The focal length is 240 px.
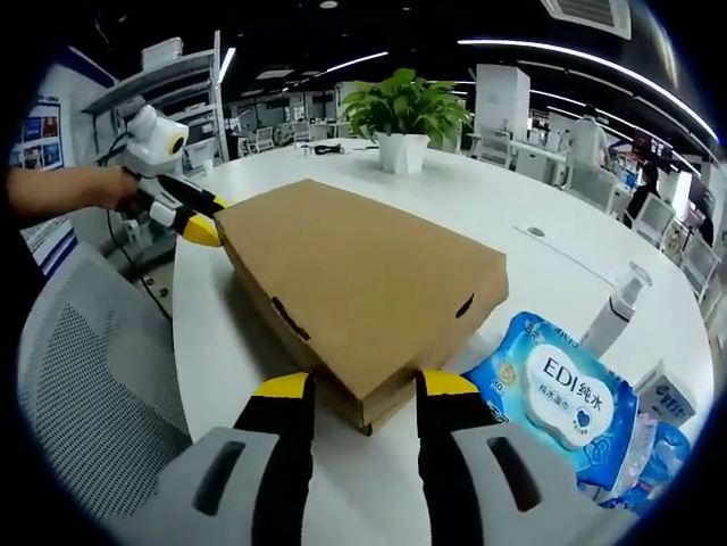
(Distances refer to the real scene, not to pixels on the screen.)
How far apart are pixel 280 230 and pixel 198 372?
16.9 centimetres

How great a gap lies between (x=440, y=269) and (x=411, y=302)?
0.117ft

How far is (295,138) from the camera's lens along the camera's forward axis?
536.8cm

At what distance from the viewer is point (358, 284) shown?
0.454ft

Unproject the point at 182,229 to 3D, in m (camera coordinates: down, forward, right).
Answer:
(-0.044, 0.205, -0.200)

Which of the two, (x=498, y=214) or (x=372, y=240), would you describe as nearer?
(x=372, y=240)

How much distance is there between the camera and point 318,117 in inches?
225.49

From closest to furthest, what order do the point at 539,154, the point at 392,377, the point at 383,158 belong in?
the point at 392,377 → the point at 383,158 → the point at 539,154

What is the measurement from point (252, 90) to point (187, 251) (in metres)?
7.22

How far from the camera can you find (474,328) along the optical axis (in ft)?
0.48

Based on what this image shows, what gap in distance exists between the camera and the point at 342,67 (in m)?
4.80

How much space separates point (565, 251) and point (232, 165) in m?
1.52

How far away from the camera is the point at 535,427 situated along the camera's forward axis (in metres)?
0.11

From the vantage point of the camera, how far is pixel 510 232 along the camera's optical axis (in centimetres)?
38.8

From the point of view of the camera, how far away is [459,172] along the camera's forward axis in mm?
729

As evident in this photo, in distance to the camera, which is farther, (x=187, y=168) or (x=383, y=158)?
(x=187, y=168)

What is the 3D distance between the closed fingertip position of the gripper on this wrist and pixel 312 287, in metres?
0.06

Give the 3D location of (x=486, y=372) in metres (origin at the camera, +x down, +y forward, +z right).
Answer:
(0.075, 0.146, 0.088)

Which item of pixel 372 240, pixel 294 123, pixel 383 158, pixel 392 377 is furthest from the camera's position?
pixel 294 123

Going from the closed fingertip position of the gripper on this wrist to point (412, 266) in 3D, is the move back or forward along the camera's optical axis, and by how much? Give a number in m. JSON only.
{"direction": "forward", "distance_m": 0.022}

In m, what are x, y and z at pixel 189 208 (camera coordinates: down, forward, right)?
(-0.069, 0.213, -0.199)

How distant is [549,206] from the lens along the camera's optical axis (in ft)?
1.71

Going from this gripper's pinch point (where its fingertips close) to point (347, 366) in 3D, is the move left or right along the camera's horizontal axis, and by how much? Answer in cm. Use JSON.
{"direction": "left", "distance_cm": 1.9}

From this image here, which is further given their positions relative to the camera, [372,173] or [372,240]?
[372,173]

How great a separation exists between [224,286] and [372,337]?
0.27 meters

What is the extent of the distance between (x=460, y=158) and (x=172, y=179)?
3.516 feet

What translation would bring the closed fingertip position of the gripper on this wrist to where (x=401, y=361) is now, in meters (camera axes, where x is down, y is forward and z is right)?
(-0.016, -0.029, 0.005)
